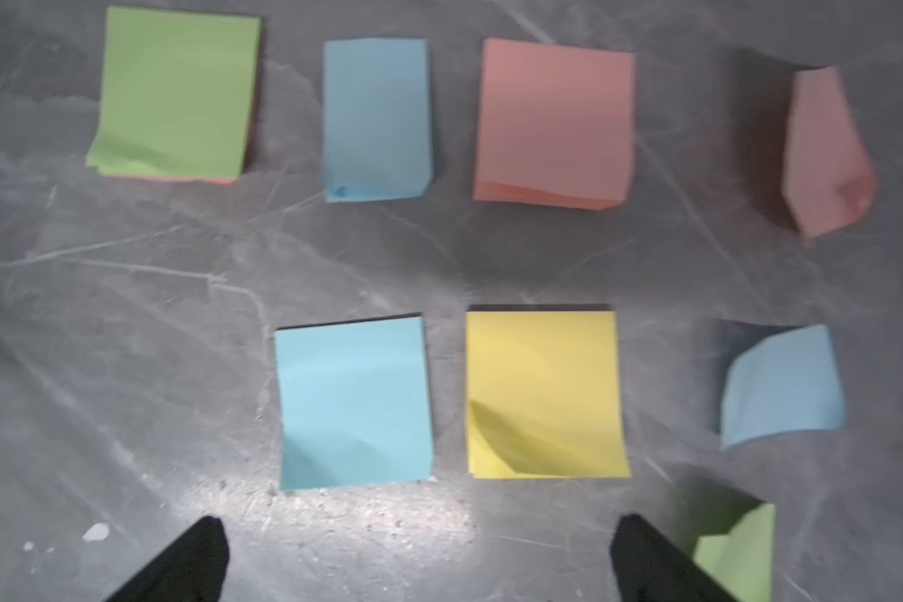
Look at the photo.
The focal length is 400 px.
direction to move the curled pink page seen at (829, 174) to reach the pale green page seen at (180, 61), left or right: left
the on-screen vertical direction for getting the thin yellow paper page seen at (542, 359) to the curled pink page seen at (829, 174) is up
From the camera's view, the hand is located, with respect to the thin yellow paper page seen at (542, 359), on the left.
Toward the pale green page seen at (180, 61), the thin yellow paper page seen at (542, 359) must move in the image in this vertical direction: up.
